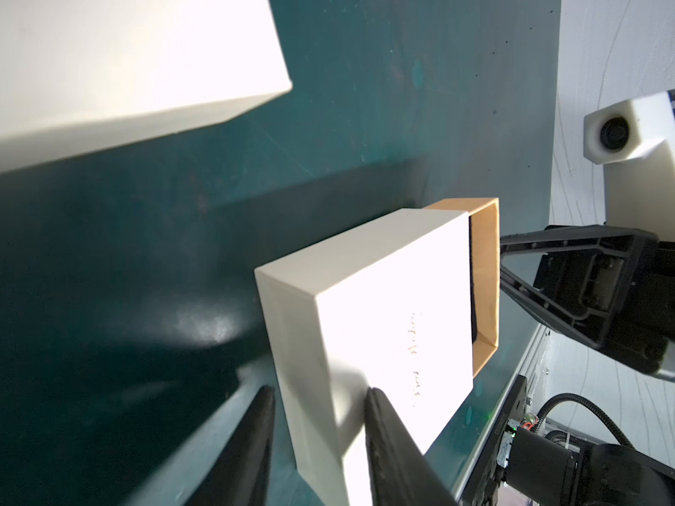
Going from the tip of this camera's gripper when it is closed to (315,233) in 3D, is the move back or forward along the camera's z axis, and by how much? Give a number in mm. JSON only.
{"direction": "forward", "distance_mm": 21}

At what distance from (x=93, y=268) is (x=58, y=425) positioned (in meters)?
0.037

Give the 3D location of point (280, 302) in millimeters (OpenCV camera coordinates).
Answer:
(-19, 15, 92)

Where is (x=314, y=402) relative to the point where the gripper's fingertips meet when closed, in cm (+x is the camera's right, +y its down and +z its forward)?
(-0.2, -0.1, -0.2)

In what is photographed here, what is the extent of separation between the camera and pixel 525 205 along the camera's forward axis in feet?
1.129

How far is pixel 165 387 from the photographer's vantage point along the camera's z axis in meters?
0.083

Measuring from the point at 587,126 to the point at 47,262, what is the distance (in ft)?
0.861

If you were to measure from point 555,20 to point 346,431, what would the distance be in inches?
19.10

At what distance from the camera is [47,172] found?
59 millimetres

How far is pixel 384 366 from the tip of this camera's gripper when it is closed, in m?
0.025

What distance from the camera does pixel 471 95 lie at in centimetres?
20.8

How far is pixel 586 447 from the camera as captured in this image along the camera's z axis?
343 millimetres

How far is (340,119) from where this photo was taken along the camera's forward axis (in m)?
0.121

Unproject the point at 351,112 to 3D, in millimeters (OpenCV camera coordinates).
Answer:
(6, -58, 124)

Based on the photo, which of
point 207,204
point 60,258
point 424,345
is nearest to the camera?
point 60,258

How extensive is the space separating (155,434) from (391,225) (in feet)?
0.357

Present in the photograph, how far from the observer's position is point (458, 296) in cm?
13.1

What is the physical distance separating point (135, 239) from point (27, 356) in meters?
0.033

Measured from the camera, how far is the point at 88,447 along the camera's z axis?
7.1 cm

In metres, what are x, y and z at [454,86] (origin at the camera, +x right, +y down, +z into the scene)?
(0.077, -0.103, 0.189)

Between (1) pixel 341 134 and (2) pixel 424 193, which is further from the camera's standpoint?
(2) pixel 424 193

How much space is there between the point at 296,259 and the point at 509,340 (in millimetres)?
353

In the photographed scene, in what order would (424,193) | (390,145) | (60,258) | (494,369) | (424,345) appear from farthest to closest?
(494,369) > (424,193) > (390,145) > (424,345) > (60,258)

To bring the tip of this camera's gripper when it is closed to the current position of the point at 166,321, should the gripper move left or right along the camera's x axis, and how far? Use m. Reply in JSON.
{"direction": "left", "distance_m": 0.045}

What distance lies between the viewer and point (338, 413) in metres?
0.088

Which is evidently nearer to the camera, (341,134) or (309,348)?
(309,348)
